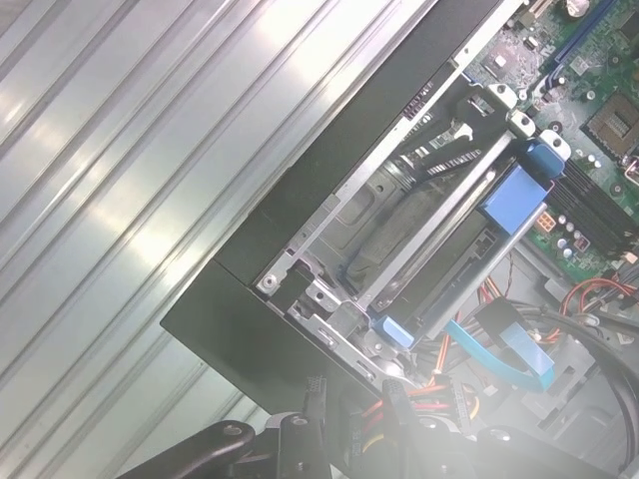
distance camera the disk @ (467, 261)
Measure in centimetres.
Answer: I'd estimate 19.0 cm.
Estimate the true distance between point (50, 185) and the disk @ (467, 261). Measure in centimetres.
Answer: It comes to 33.1 cm.
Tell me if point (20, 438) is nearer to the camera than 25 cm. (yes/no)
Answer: no
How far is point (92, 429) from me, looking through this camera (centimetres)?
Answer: Approximately 33.8 cm.
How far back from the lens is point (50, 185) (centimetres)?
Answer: Point (50, 185) sits about 32.6 cm away.
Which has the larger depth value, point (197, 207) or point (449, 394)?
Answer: Point (197, 207) is farther.
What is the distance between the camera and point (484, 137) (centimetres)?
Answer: Its depth is about 20.8 cm.
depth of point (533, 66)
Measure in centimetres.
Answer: It's 32.6 cm away.
